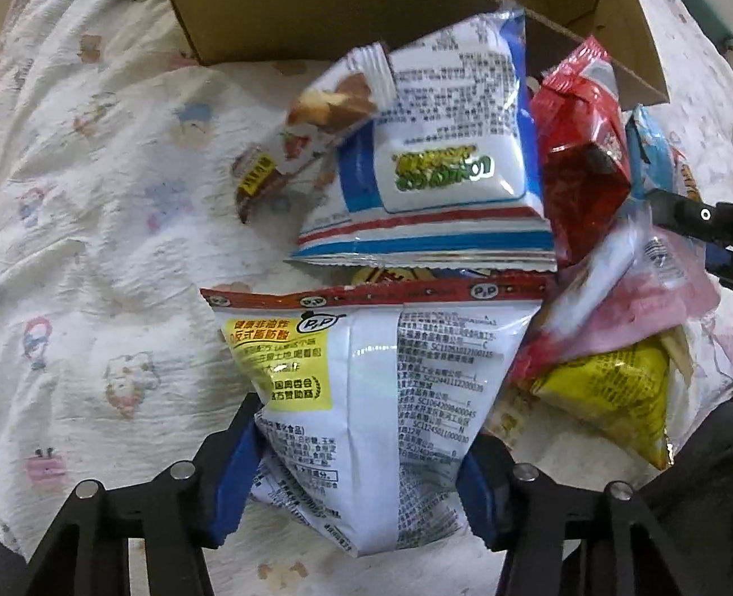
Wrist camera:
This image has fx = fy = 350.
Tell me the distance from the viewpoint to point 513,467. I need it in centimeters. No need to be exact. roughly 7 centimetres
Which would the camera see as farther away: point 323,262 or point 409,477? point 323,262
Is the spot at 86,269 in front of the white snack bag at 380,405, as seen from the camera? no
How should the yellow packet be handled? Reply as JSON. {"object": "yellow packet", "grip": "gentle", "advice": "Pinch it lightly and avoid crushing or puncturing the wrapper."}
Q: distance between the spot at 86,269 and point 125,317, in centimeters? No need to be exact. roughly 3 centimetres
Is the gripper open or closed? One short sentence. The gripper is partly open, with its jaws on either side of a bag.
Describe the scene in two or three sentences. Several packaged snacks in white, red, pink and yellow wrappers lie on a pale cloth printed with small cartoon figures. A cardboard box sits at the top, and a gripper with dark arms and blue pads reaches around a white bag in front.
